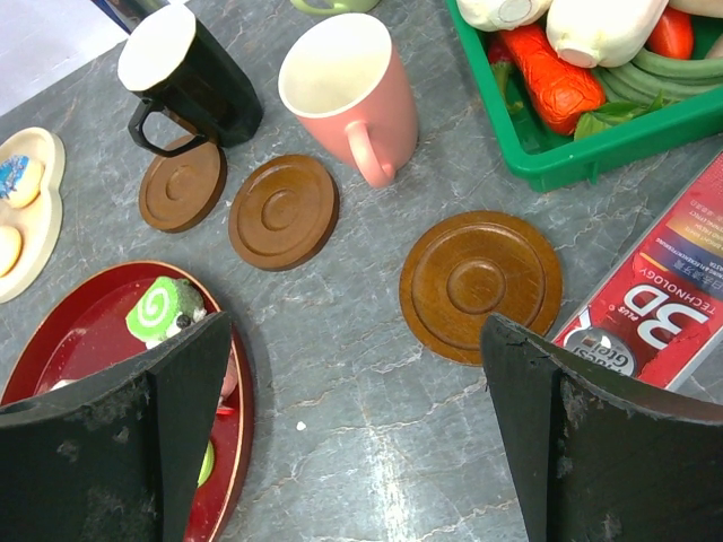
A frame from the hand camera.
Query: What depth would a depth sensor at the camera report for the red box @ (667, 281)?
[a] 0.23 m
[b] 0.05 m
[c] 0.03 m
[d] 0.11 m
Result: a
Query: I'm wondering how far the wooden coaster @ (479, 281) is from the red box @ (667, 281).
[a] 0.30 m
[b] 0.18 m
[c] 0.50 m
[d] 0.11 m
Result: d
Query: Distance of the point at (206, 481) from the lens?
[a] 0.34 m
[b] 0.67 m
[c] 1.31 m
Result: a
